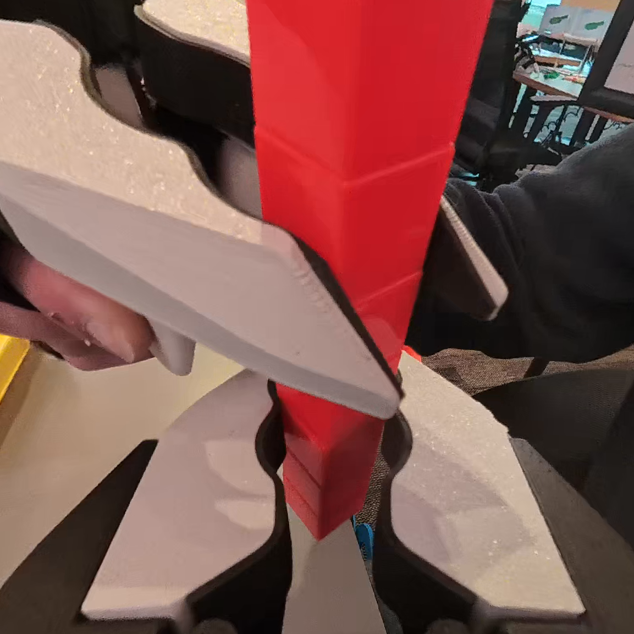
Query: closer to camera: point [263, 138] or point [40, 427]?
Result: Comparing point [263, 138] and point [40, 427], the smaller distance from the camera belongs to point [263, 138].
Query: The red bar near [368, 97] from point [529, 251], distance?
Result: The direct distance between the red bar near [368, 97] and point [529, 251] works out to 32.0 centimeters.
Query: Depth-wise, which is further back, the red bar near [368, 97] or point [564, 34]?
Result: As for the red bar near [368, 97] and point [564, 34], the farther away is point [564, 34].
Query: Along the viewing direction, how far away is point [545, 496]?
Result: Measured from the camera, point [545, 496] is 7.3 centimeters away.
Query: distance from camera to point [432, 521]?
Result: From the viewpoint of this photo, point [432, 521] is 6.9 centimeters away.
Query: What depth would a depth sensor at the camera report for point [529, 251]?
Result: The distance between the lens and point [529, 251] is 33.4 centimeters.
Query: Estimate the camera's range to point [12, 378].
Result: The photo places point [12, 378] at a depth of 39.4 centimeters.
